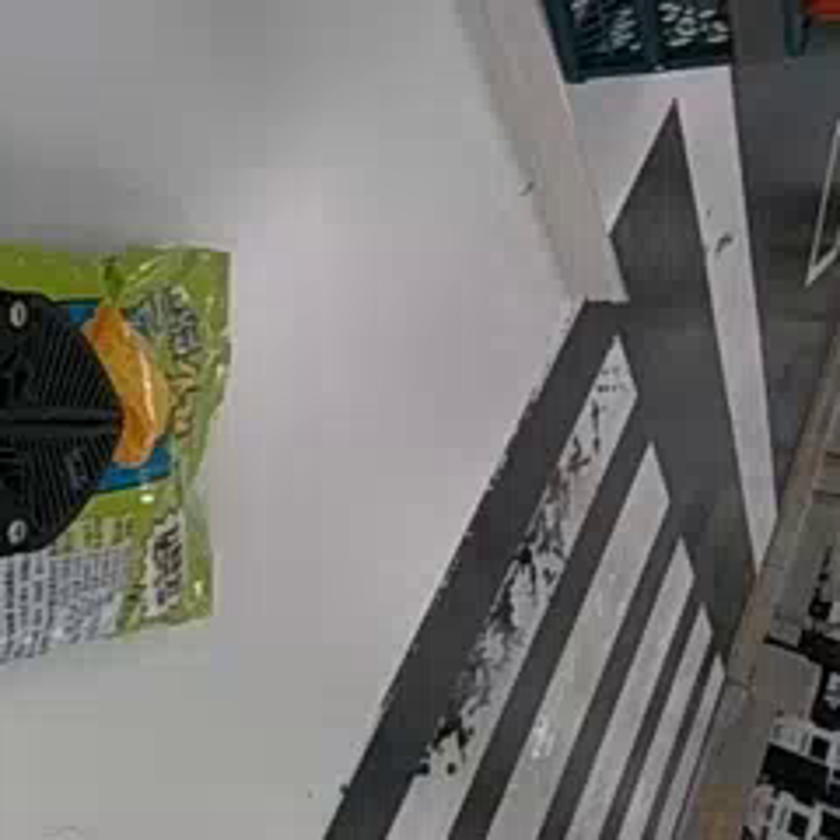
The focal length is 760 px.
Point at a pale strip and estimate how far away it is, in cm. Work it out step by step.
Pixel: (537, 148)
Edge pixels: (514, 158), (577, 138)
Size in pixels = √((577 - 514)² + (158 - 138)²) = 66 px
Real size ≈ 4.6 cm
Depth = focal length · real size / size in pixels = 760 · 4.6 / 66 = 53.0 cm
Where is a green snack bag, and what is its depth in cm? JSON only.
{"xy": [190, 316], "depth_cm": 31.5}
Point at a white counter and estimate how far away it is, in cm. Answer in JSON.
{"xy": [348, 435], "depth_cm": 46.4}
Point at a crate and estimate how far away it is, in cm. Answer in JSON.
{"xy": [586, 43], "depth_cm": 56.1}
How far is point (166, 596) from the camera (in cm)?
33.8
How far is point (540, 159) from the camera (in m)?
0.56
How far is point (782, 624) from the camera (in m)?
5.96
